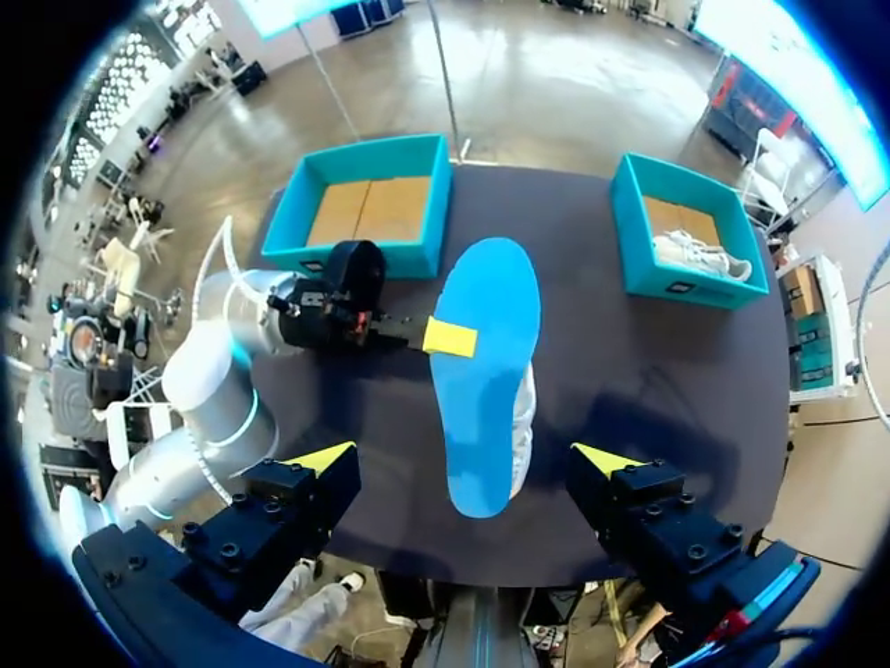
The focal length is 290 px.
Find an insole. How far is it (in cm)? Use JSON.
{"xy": [490, 295], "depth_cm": 24.1}
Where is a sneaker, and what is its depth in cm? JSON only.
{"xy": [682, 249], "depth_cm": 48.3}
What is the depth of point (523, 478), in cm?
45.7
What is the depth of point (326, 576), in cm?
116.1
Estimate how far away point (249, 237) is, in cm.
169.9
